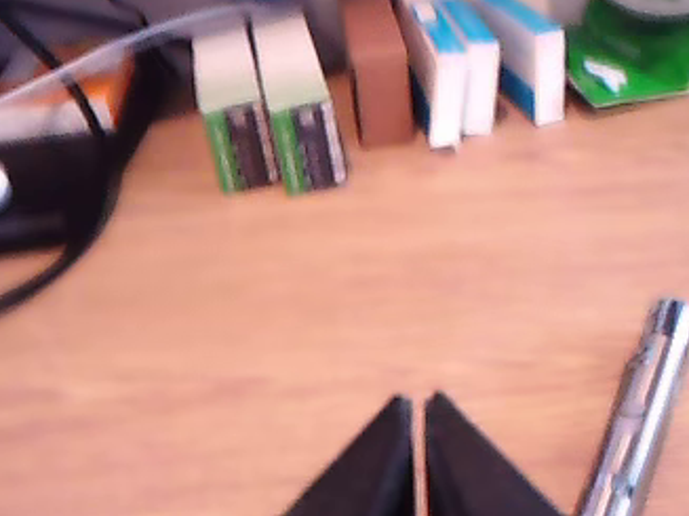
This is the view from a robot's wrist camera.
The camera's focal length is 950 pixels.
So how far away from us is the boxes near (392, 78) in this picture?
Roughly 19.3 in

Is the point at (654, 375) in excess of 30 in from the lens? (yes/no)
No

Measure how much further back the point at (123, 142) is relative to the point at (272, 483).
Roughly 9.0 in

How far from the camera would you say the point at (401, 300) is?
Roughly 15.3 in

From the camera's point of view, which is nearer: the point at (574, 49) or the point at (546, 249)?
The point at (546, 249)

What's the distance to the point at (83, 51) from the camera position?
Roughly 22.8 in

